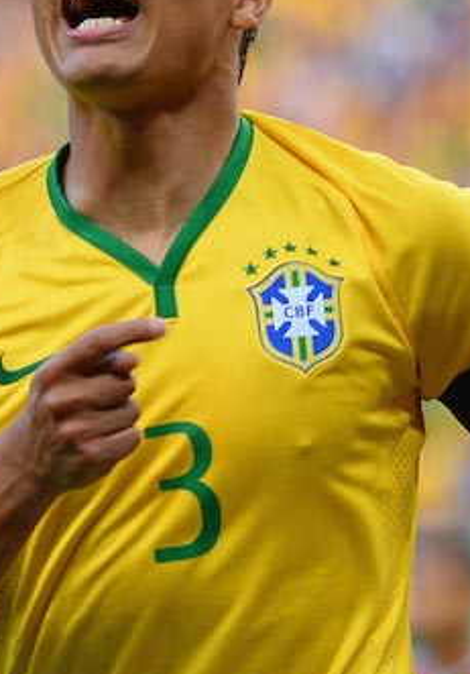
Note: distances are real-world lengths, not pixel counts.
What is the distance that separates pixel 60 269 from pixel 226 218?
9.4 inches

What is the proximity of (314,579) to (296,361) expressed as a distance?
27 cm

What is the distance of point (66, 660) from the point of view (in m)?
6.46

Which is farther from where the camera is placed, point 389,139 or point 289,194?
point 389,139

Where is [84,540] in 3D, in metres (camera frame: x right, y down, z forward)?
(-0.19, 0.25, 6.41)

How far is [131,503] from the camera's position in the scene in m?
6.35

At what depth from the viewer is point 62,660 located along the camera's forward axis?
6469mm

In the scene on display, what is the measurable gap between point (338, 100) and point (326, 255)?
2759 cm

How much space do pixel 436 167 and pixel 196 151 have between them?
25.9m

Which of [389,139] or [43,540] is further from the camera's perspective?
[389,139]

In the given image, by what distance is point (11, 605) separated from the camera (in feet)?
21.6

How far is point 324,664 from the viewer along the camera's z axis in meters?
6.40

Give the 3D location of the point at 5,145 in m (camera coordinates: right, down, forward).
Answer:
(-1.56, -1.29, 34.71)

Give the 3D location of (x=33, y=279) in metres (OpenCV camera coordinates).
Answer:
(-0.26, -0.07, 6.58)

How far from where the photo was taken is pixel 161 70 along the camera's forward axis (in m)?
6.64

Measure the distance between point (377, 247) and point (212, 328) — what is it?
29 cm

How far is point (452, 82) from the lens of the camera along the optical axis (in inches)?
1345

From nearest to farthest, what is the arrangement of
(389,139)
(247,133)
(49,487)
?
(49,487), (247,133), (389,139)

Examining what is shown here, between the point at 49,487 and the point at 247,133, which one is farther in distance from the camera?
the point at 247,133

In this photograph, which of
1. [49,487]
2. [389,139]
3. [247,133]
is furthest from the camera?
[389,139]

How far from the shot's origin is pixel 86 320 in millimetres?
6454

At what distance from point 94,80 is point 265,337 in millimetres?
428

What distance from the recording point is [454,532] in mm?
14050
